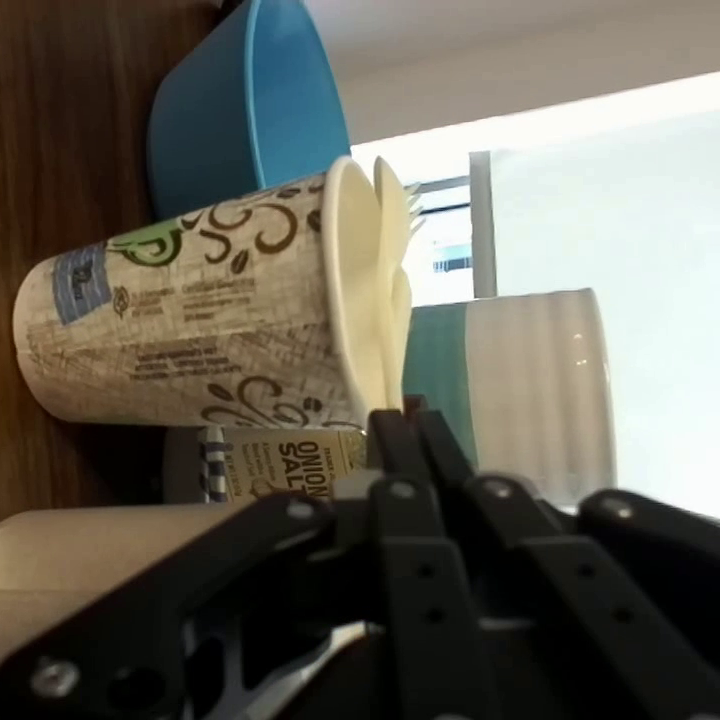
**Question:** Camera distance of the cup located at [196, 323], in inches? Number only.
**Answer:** 8.5

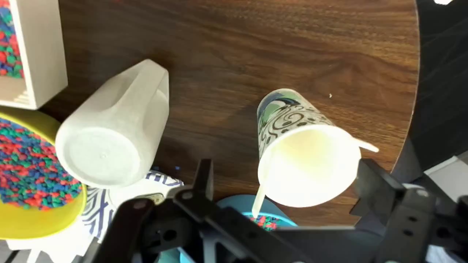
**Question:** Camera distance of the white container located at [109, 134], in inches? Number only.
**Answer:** 8.4

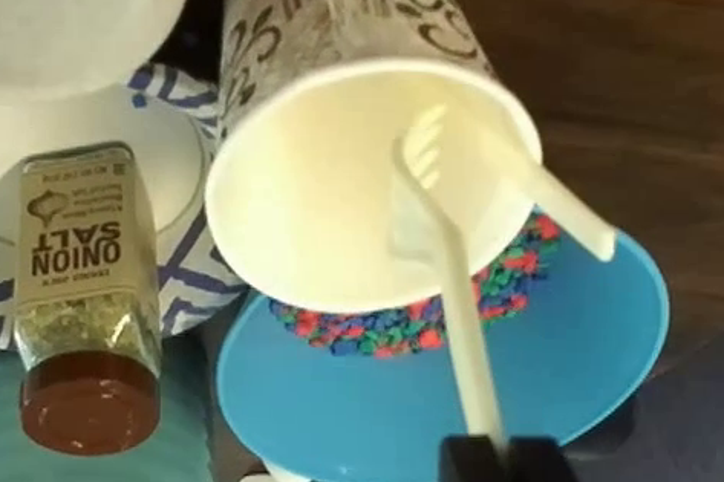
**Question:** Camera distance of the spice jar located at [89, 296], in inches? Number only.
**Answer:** 14.7

